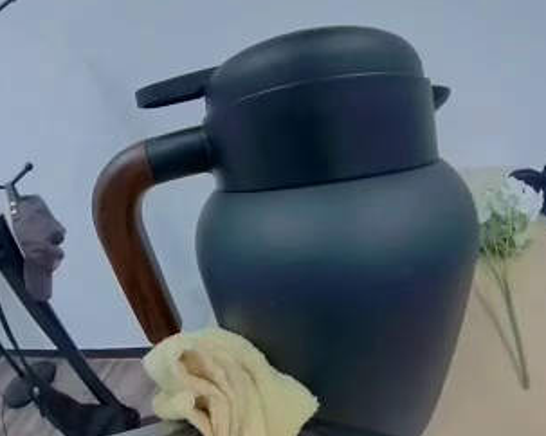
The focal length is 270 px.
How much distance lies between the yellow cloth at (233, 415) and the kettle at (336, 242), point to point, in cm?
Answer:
6.9
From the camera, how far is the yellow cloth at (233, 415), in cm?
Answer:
7.9
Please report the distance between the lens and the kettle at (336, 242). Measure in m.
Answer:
0.080
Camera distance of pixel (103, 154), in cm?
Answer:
105.4
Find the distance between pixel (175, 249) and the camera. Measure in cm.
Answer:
117.5
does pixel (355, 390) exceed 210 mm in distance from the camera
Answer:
Nope.
